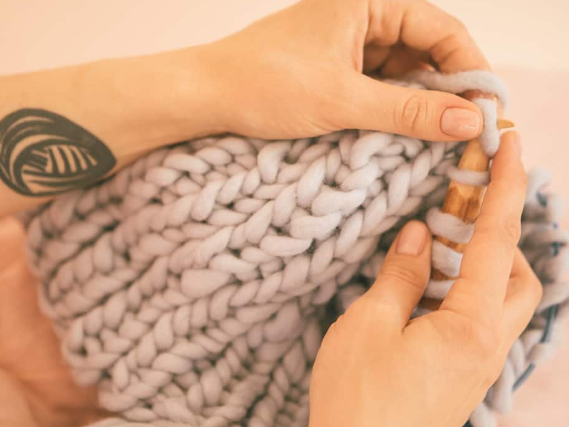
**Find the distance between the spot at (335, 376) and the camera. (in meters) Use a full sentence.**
The range from the camera to the spot at (335, 376) is 0.258 m.

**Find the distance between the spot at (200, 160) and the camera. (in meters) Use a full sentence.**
The range from the camera to the spot at (200, 160) is 0.317 m.

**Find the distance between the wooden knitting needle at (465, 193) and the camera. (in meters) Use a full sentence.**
The range from the camera to the wooden knitting needle at (465, 193) is 0.291 m.

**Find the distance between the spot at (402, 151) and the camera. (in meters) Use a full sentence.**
The range from the camera to the spot at (402, 151) is 0.296 m.

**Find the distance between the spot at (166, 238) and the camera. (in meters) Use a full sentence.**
The range from the camera to the spot at (166, 238) is 0.320 m.

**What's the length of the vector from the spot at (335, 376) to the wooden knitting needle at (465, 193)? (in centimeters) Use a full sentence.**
The actual distance between the spot at (335, 376) and the wooden knitting needle at (465, 193) is close to 9.6 cm.

